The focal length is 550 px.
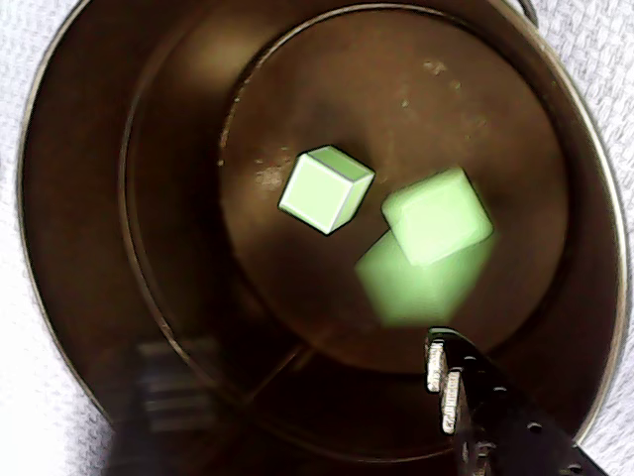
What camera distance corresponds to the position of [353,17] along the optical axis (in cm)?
19.0

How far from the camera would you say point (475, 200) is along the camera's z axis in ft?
0.610

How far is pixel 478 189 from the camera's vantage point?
0.619 ft

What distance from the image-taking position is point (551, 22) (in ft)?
0.545

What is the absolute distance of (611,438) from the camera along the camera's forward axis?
0.199 metres

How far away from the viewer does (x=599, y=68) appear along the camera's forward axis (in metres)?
0.165

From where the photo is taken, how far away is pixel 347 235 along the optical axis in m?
0.215

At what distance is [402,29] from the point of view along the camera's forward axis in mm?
184

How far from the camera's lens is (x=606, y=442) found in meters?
0.201
